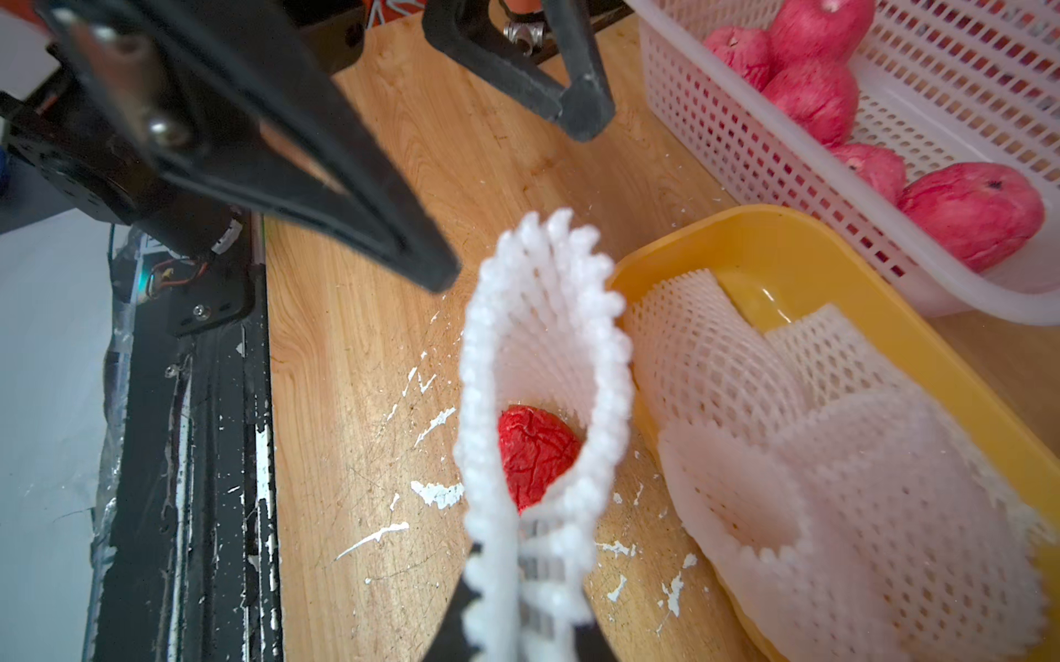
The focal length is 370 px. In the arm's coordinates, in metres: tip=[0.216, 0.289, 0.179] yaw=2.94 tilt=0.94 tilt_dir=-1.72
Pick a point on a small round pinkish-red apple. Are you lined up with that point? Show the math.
Small round pinkish-red apple: pixel (737, 44)
Where the gripper would land, going straight down: (541, 529)
Gap right in the picture ≈ 0.176 m
Gap up in the picture ≈ 0.338 m
Picture right, in the arm's axes = (cos(yaw), sin(yaw)) = (cos(2.94), sin(2.94)) = (-0.980, 0.200)
Picture up, in the arm's axes = (-sin(yaw), cos(yaw)) = (-0.200, -0.980)
Move = gap right * picture right + gap up * picture up = 0.176 * (-0.980, 0.200) + 0.338 * (-0.200, -0.980) = (-0.240, -0.296) m
New position = tip + move = (0.216, 0.289) + (-0.240, -0.296) = (-0.024, -0.007) m
Length of the move = sqrt((-0.240)^2 + (-0.296)^2) = 0.381 m
Lined up (within 0.02 m)? 0.381 >= 0.02, so no
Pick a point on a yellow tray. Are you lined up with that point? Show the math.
Yellow tray: pixel (782, 265)
Where the gripper would land, going straight down: (541, 529)
Gap right in the picture ≈ 0.173 m
Gap up in the picture ≈ 0.154 m
Picture right, in the arm's axes = (cos(yaw), sin(yaw)) = (cos(2.94), sin(2.94)) = (-0.980, 0.200)
Picture up, in the arm's axes = (-sin(yaw), cos(yaw)) = (-0.200, -0.980)
Move = gap right * picture right + gap up * picture up = 0.173 * (-0.980, 0.200) + 0.154 * (-0.200, -0.980) = (-0.200, -0.116) m
New position = tip + move = (0.216, 0.289) + (-0.200, -0.116) = (0.016, 0.173) m
Length of the move = sqrt((-0.200)^2 + (-0.116)^2) = 0.231 m
Lined up (within 0.02 m)? 0.231 >= 0.02, so no
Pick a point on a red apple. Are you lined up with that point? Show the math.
Red apple: pixel (819, 28)
Where the gripper would land, going straight down: (541, 529)
Gap right in the picture ≈ 0.246 m
Gap up in the picture ≈ 0.352 m
Picture right, in the arm's axes = (cos(yaw), sin(yaw)) = (cos(2.94), sin(2.94)) = (-0.980, 0.200)
Picture up, in the arm's axes = (-sin(yaw), cos(yaw)) = (-0.200, -0.980)
Move = gap right * picture right + gap up * picture up = 0.246 * (-0.980, 0.200) + 0.352 * (-0.200, -0.980) = (-0.311, -0.296) m
New position = tip + move = (0.216, 0.289) + (-0.311, -0.296) = (-0.095, -0.007) m
Length of the move = sqrt((-0.311)^2 + (-0.296)^2) = 0.429 m
Lined up (within 0.02 m)? 0.429 >= 0.02, so no
